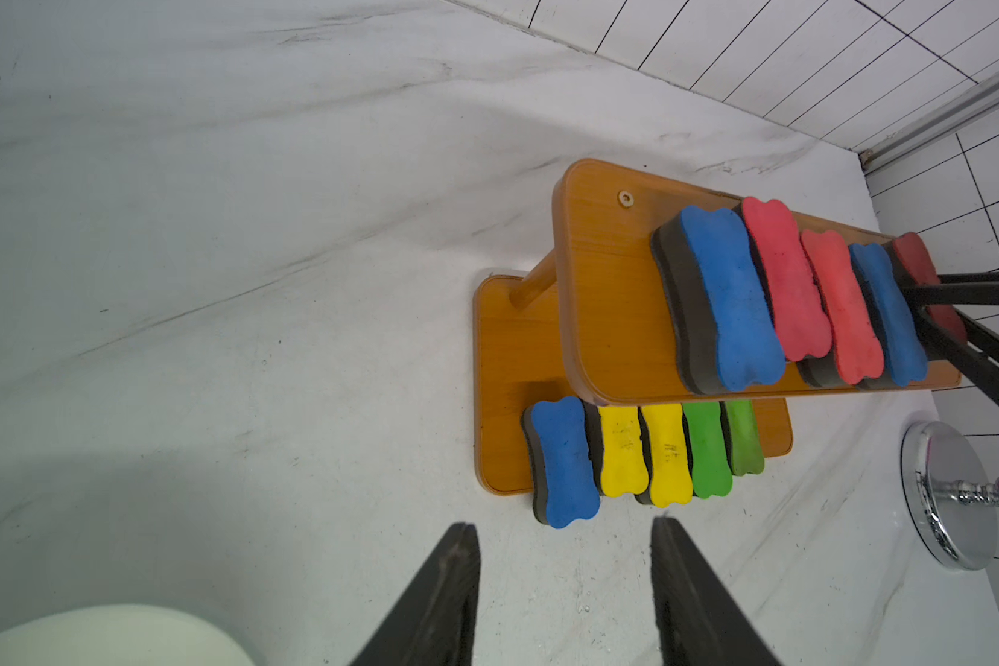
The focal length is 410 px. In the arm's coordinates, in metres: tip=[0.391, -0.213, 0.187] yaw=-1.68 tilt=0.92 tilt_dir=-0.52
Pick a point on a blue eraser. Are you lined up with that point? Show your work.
Blue eraser: pixel (905, 360)
Where the gripper would land, going straight down: (419, 492)
Gap right in the image ≈ 0.200 m
Gap up in the image ≈ 0.059 m
Image right, in the arm's axes = (cos(yaw), sin(yaw)) = (cos(-1.68), sin(-1.68)) = (-0.109, -0.994)
Image up, in the arm's axes = (-sin(yaw), cos(yaw)) = (0.994, -0.109)
Move = gap right × image right + gap up × image up = 0.200 × (-0.109, -0.994) + 0.059 × (0.994, -0.109) = (0.037, -0.205) m
Target = tip + move = (0.391, -0.213) + (0.037, -0.205) = (0.428, -0.418) m
Distance to move = √(0.037² + (-0.205)²) = 0.208 m
Lined up (within 0.02 m)? 0.208 ≥ 0.02, so no
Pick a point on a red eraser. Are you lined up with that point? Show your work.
Red eraser: pixel (797, 307)
Where the gripper would land, going straight down: (419, 492)
Gap right in the image ≈ 0.119 m
Gap up in the image ≈ 0.073 m
Image right, in the arm's axes = (cos(yaw), sin(yaw)) = (cos(-1.68), sin(-1.68)) = (-0.109, -0.994)
Image up, in the arm's axes = (-sin(yaw), cos(yaw)) = (0.994, -0.109)
Move = gap right × image right + gap up × image up = 0.119 × (-0.109, -0.994) + 0.073 × (0.994, -0.109) = (0.060, -0.126) m
Target = tip + move = (0.391, -0.213) + (0.060, -0.126) = (0.451, -0.339) m
Distance to move = √(0.060² + (-0.126)²) = 0.140 m
Lined up (within 0.02 m)? 0.140 ≥ 0.02, so no
